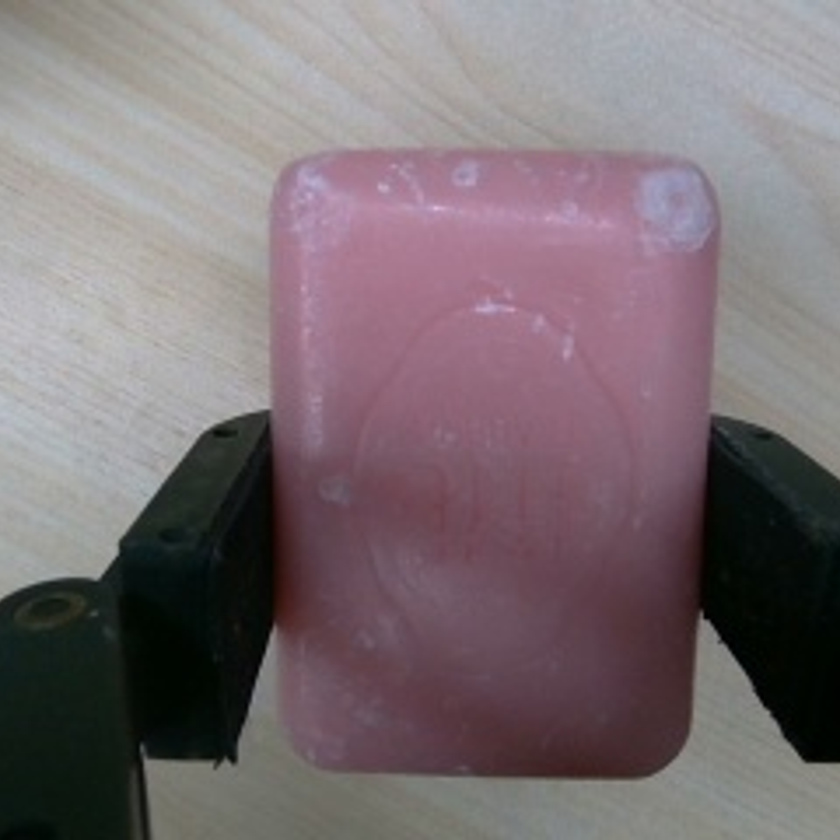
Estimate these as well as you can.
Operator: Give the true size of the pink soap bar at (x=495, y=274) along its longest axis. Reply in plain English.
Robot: Measured end to end, the pink soap bar at (x=495, y=274) is approximately 2.7 in.
